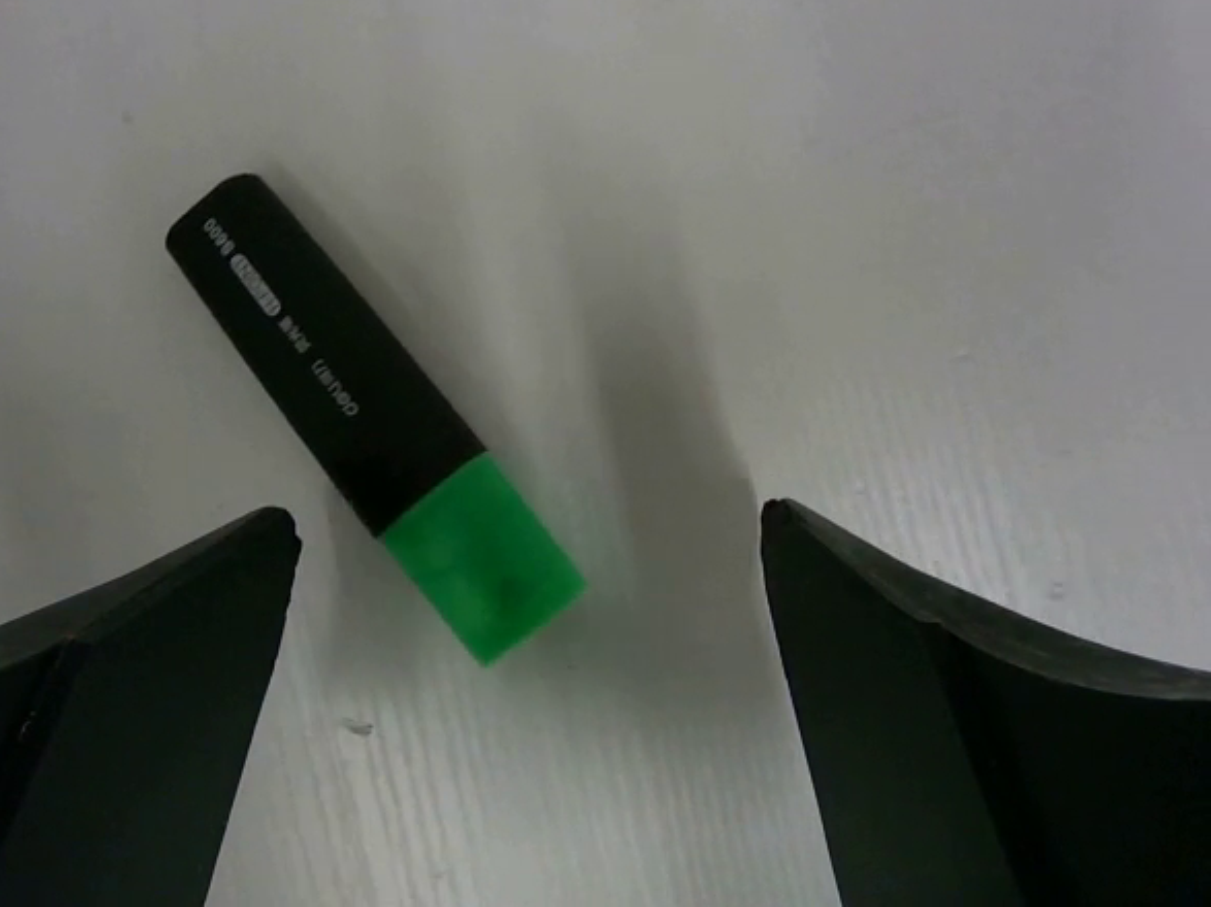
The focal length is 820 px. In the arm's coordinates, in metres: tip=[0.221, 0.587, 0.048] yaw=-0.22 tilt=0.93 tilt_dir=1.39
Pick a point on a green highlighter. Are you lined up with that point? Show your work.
Green highlighter: at (407, 462)
Where the gripper would land if lowered straight down: (526, 523)
Error right in the picture ≈ -0.021 m
Error up in the picture ≈ 0.011 m
Picture right, in the arm's axes = (cos(yaw), sin(yaw)) = (cos(-0.22), sin(-0.22)) = (0.976, -0.218)
Picture up, in the arm's axes = (-sin(yaw), cos(yaw)) = (0.218, 0.976)
Move = error right · picture right + error up · picture up = -0.021 · (0.976, -0.218) + 0.011 · (0.218, 0.976) = (-0.018, 0.015) m
Target = tip + move = (0.221, 0.587) + (-0.018, 0.015) = (0.203, 0.602) m
Length of the move = √((-0.018)² + 0.015²) = 0.023 m
Lined up (within 0.02 m)? 0.023 ≥ 0.02, so no
